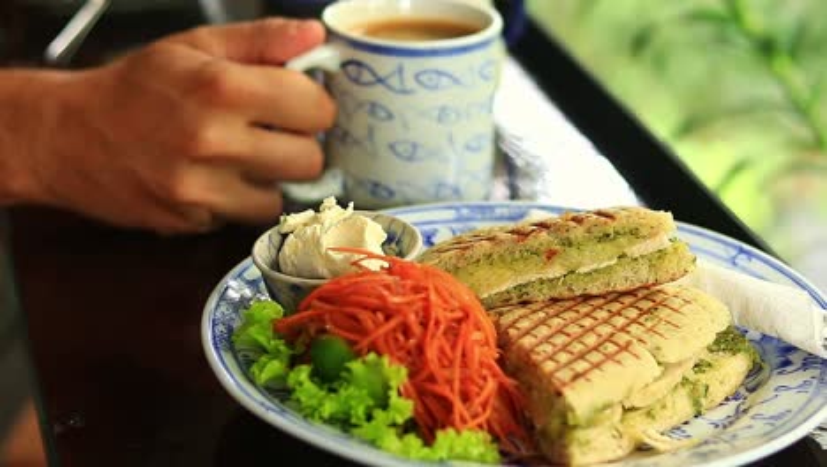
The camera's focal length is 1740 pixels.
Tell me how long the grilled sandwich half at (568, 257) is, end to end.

Roughly 11.3 centimeters.

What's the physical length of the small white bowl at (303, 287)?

Roughly 6.9 centimeters.

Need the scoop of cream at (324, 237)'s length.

Roughly 4.4 centimeters.

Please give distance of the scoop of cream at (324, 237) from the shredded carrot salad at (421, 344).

Roughly 7.6 centimeters.

